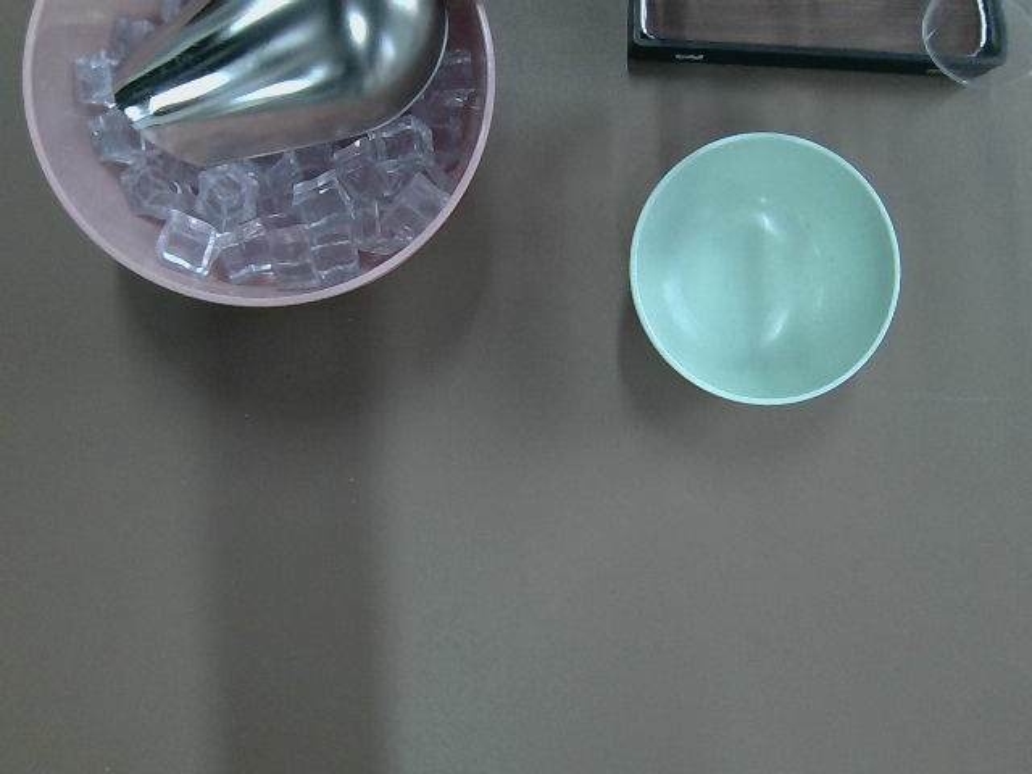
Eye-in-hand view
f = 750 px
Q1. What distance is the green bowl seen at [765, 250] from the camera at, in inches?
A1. Around 16.4 in.

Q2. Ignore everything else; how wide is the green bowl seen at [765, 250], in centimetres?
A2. Probably around 13.5 cm.

